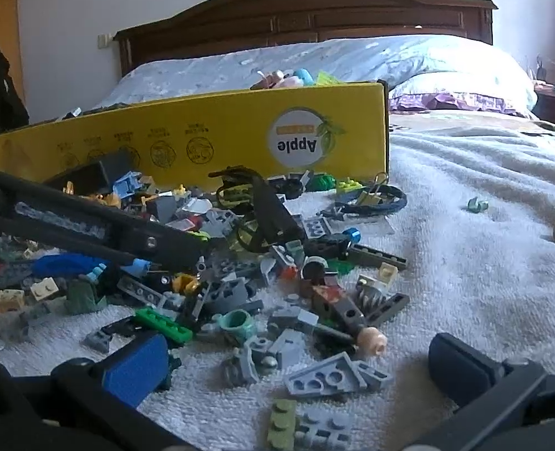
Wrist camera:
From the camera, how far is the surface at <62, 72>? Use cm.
Approximately 239.4 cm.
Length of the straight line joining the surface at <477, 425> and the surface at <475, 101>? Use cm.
It's about 129.4 cm.
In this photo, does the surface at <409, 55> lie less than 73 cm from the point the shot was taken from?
nope
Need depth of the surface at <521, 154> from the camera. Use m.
That's 0.416 m.
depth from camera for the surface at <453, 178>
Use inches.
About 14.2 in from the camera.
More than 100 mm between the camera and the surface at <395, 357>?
yep
